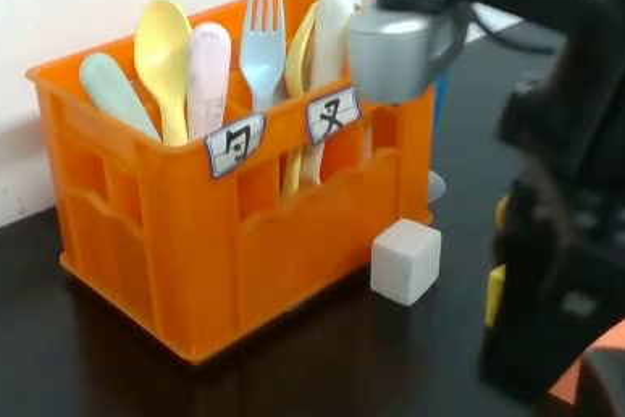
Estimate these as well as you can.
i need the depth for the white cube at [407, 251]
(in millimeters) 548
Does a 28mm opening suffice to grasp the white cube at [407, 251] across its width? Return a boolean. False
